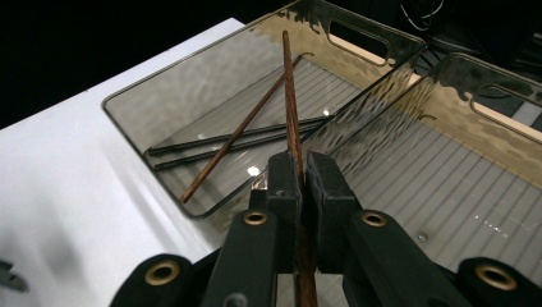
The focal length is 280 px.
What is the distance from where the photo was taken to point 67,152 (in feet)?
1.011

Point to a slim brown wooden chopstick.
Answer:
(289,96)

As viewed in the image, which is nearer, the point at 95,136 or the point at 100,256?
the point at 100,256

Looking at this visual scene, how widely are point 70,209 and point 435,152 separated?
357 mm

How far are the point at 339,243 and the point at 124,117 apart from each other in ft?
0.813

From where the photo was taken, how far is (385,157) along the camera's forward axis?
27.1 cm

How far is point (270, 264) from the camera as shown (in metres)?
0.054

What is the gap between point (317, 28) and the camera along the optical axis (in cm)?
34.9

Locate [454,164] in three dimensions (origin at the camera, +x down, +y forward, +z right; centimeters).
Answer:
(1.0, 26.1, 17.3)

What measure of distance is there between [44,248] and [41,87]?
1.441 ft

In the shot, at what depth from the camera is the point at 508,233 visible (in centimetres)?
21.9

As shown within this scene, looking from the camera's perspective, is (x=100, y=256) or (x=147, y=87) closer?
(x=100, y=256)

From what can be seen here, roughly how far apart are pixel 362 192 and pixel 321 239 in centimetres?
18.9

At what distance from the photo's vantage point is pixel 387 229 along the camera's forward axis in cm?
6.5

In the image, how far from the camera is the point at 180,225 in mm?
245

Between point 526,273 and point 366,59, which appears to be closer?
point 526,273

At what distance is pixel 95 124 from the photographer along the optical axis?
332 mm

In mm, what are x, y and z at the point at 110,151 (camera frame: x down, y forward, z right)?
(-2, 305, -176)
